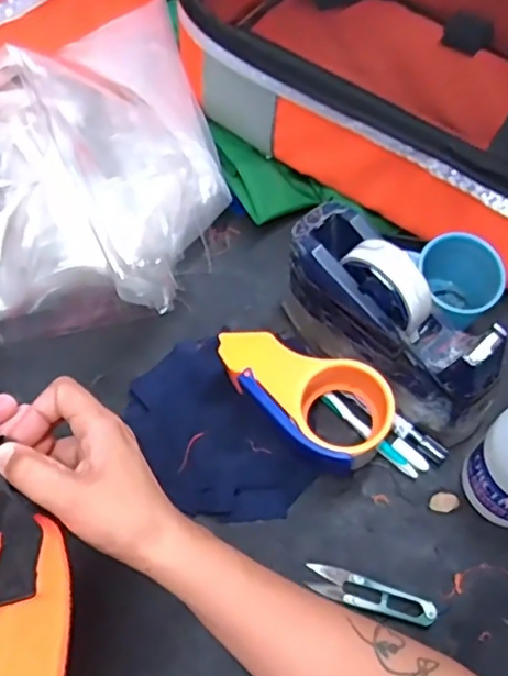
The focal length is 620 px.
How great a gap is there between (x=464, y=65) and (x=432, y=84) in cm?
4.7

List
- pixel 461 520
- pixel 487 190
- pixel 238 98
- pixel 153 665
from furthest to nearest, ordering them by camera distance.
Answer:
1. pixel 238 98
2. pixel 487 190
3. pixel 461 520
4. pixel 153 665

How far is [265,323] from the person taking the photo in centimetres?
60.1

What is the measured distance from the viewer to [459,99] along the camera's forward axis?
60.4 centimetres

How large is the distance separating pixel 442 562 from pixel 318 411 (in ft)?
0.542

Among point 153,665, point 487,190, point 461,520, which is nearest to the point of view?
point 153,665

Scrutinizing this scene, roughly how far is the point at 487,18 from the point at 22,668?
731 mm

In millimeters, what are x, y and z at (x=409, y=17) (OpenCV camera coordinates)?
(174, -351, 711)

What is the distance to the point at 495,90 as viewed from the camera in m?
0.612

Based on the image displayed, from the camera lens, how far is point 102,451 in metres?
0.347

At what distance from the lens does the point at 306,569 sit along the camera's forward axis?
0.481m

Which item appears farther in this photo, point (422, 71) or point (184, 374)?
point (422, 71)

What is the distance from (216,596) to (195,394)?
0.235 meters

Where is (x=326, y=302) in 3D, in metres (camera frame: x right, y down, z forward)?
(0.061, -0.028, 0.518)

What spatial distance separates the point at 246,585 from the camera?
0.340 m

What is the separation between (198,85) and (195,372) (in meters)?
0.293

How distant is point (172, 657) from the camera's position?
447 mm

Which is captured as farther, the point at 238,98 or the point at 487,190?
the point at 238,98

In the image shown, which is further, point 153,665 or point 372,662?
point 153,665

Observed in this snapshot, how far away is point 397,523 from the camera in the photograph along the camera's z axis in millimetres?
497

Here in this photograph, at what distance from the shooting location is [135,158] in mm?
564

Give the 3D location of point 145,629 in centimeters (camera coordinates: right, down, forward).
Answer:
(-7.9, 21.5, 45.1)

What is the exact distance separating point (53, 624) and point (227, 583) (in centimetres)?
9.3
